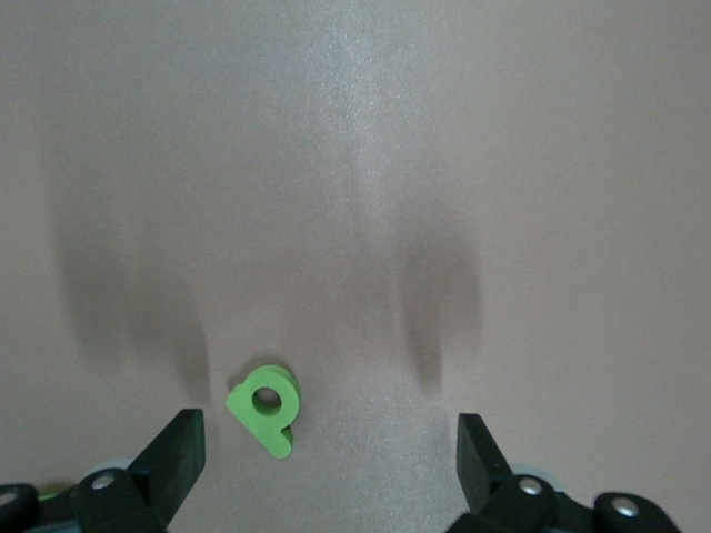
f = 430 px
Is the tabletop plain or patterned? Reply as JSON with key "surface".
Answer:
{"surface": "plain"}
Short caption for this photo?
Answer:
Toy piece between gripper fingers
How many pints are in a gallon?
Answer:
There are 8 pints in a gallon.
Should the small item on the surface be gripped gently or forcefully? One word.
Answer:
Gently
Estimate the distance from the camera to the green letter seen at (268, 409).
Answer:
16.8 cm
